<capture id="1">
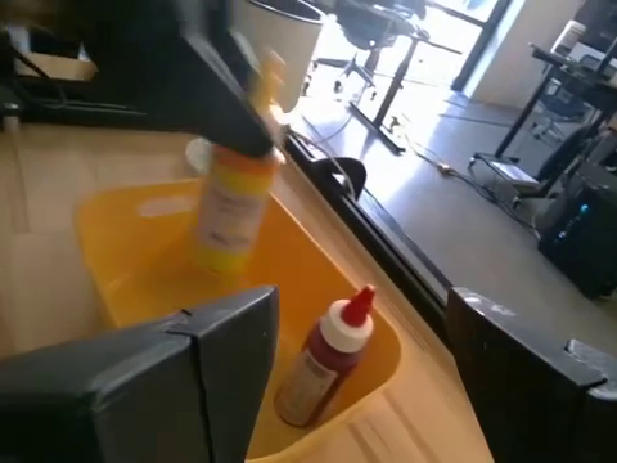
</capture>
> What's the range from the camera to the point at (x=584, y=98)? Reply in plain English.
I'd say 259.4 centimeters.
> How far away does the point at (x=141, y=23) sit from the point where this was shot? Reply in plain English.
Looks like 14.8 centimeters.
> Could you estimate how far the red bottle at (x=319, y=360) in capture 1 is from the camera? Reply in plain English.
I'd estimate 23.7 centimeters.
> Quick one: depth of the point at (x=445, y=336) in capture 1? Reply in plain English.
It's roughly 38.9 centimeters from the lens.
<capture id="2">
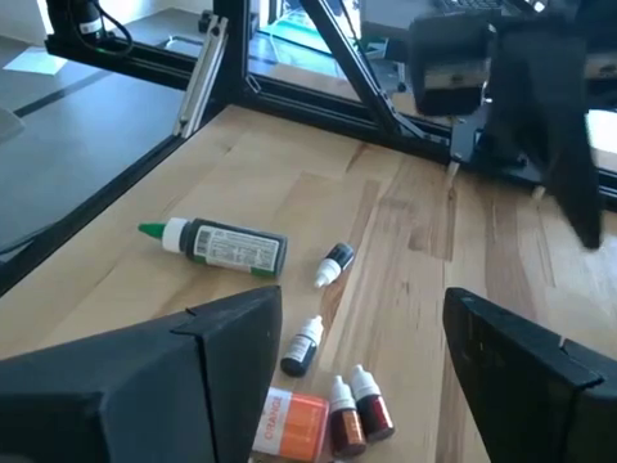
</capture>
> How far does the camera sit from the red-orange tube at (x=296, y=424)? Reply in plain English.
Its depth is about 22.6 centimeters.
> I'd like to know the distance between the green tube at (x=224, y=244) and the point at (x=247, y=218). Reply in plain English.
About 7.6 centimeters apart.
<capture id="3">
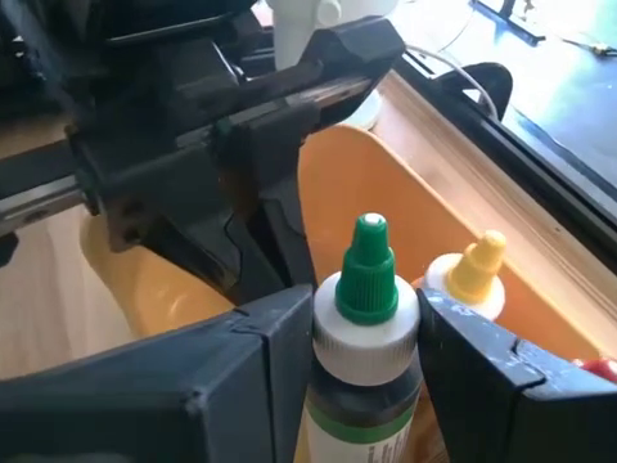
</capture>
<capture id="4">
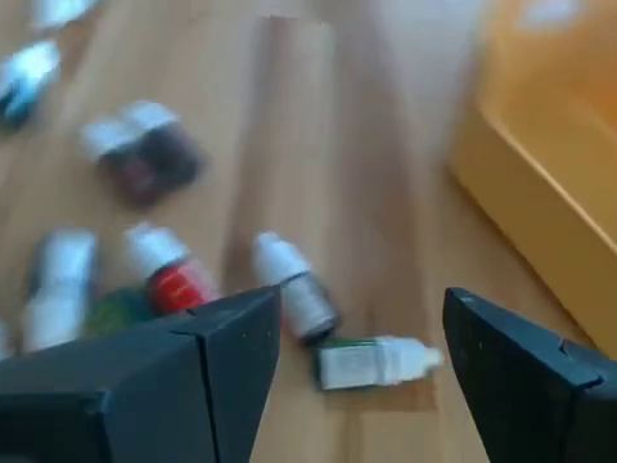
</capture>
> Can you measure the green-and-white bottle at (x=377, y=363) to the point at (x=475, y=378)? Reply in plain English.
About 6.5 centimeters, straight-line.
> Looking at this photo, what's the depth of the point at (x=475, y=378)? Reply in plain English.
Close to 8.6 centimeters.
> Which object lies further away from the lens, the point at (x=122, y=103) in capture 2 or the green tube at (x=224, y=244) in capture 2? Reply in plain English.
I'd go with the point at (x=122, y=103) in capture 2.
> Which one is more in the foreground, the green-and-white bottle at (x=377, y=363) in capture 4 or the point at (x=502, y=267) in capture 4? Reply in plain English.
Should be the green-and-white bottle at (x=377, y=363) in capture 4.
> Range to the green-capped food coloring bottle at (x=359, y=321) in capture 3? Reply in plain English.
Somewhere near 9.3 centimeters.
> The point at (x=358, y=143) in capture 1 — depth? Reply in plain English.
Around 295.3 centimeters.
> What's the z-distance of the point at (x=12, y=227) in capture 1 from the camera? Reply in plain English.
The point at (x=12, y=227) in capture 1 sits about 33.1 centimeters away.
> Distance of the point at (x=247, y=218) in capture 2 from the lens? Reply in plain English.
I'd say 39.8 centimeters.
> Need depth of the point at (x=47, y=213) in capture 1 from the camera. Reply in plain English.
About 35.5 centimeters.
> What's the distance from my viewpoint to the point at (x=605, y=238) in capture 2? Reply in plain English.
I'd estimate 44.5 centimeters.
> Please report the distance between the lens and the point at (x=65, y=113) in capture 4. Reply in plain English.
It's roughly 20.8 centimeters from the lens.
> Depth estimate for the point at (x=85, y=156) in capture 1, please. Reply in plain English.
42.9 centimeters from the camera.
